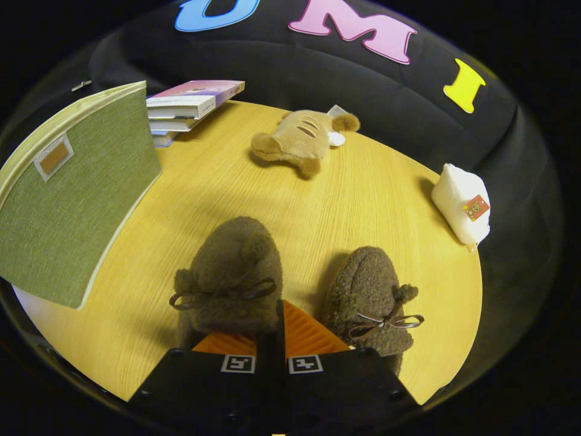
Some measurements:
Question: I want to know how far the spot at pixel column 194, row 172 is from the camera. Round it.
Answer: 27 centimetres

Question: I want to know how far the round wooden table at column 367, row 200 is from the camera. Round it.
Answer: 31 centimetres

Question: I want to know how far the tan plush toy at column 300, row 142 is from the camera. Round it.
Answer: 28 centimetres

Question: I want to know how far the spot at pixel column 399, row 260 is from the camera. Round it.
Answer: 25 centimetres

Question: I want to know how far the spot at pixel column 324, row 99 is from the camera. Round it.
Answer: 49 centimetres

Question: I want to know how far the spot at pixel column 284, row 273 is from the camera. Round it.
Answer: 21 centimetres

